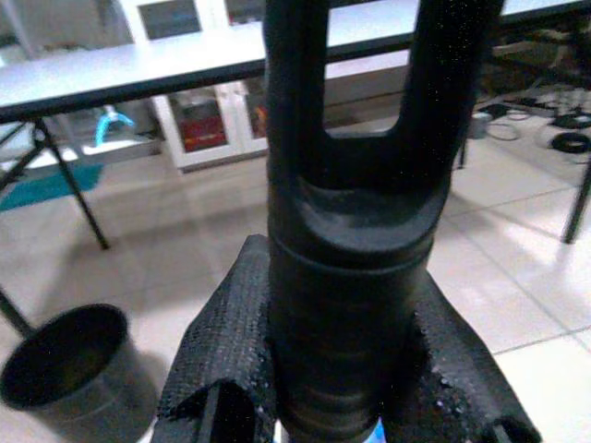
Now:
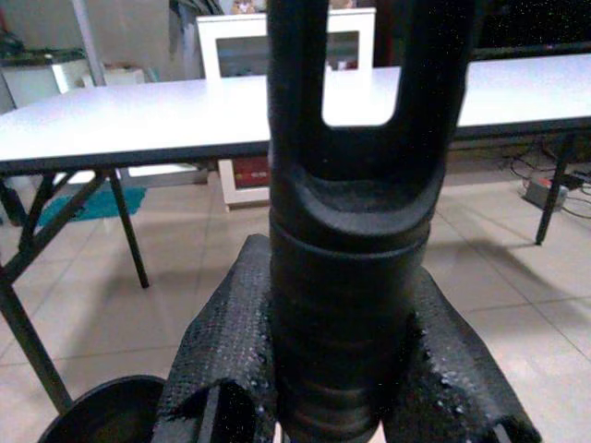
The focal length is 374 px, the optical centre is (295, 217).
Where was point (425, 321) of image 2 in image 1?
on the gripper
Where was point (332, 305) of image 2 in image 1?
on the gripper
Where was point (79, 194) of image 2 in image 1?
[16, 163]
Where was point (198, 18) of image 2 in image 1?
out of view
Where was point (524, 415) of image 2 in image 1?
on the gripper
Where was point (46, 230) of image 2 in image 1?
out of view
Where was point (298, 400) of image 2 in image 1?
on the gripper
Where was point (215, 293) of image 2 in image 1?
on the gripper
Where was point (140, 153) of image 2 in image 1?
[36, 105]
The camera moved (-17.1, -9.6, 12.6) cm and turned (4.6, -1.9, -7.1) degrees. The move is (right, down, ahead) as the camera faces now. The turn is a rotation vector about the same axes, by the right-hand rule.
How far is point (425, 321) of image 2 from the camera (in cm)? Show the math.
In image 1: it moves with the camera, so can't triangulate
Estimated depth ≈ 6.4 cm
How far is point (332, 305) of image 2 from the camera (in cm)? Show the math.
In image 1: it moves with the camera, so can't triangulate
Estimated depth ≈ 5.6 cm
